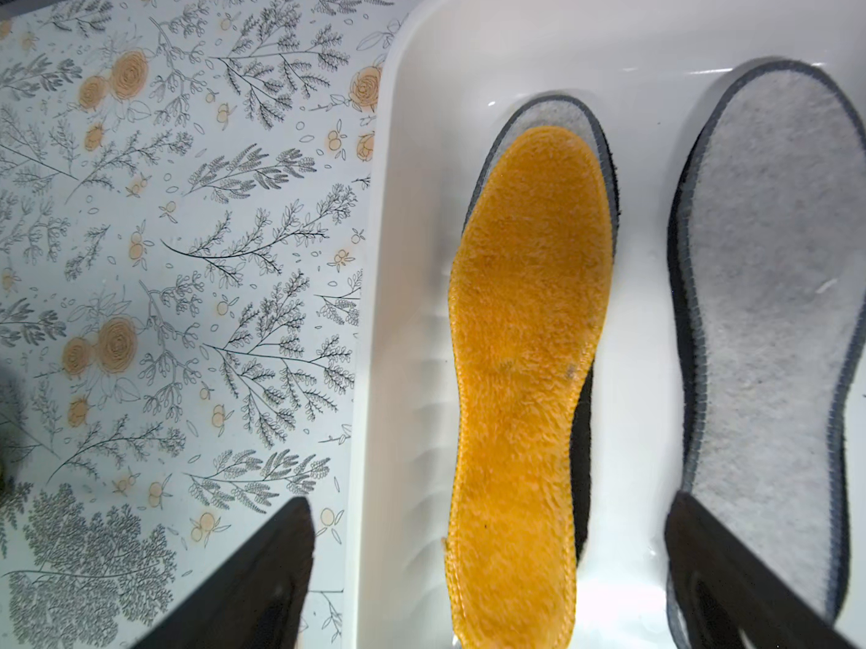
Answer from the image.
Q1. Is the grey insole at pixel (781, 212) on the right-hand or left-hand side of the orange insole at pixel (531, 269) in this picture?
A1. right

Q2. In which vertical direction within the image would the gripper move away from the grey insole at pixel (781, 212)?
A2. down

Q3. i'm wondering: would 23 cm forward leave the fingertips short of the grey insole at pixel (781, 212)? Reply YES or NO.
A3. NO

